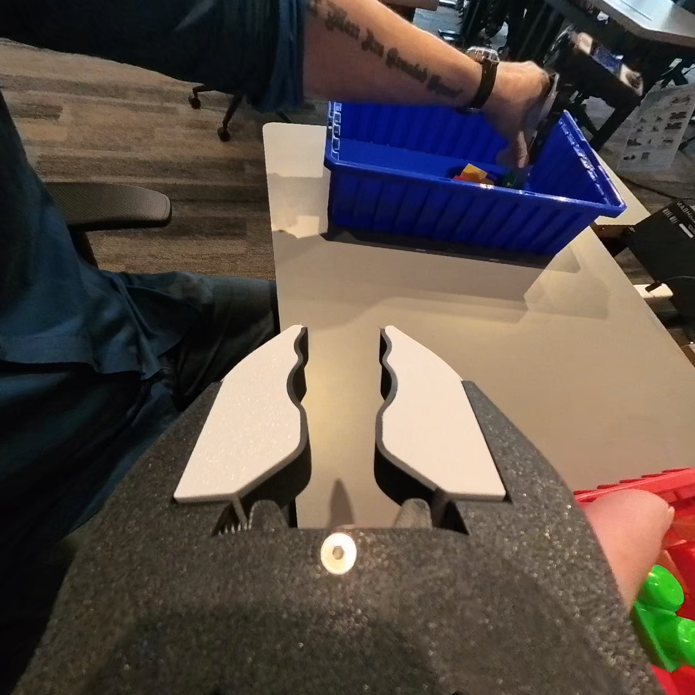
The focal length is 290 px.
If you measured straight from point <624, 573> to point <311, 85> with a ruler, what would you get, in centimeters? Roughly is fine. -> Approx. 47 cm
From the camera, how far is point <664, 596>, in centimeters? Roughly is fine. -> Approx. 21 cm
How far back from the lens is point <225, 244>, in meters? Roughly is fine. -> Approx. 1.43 m
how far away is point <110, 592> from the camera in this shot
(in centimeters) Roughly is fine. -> Approx. 5 cm
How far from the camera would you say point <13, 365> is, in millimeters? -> Approx. 262 mm
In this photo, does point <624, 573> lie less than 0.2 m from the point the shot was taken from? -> Yes
